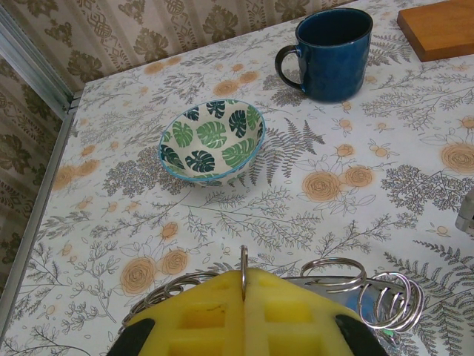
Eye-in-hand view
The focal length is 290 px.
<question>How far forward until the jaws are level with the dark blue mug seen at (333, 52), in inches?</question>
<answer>11.1 in</answer>
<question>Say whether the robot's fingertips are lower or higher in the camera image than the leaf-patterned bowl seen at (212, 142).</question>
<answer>Lower</answer>
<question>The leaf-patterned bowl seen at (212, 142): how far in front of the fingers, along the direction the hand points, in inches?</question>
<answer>11.3 in</answer>
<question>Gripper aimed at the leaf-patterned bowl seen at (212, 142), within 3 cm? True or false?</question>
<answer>False</answer>
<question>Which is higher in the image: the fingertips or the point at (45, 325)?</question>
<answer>The fingertips</answer>
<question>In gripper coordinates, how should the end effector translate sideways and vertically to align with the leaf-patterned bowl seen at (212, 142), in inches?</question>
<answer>1.5 in left, 1.9 in down</answer>
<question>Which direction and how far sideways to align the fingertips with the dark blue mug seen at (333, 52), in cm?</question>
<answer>10.3 cm right</answer>
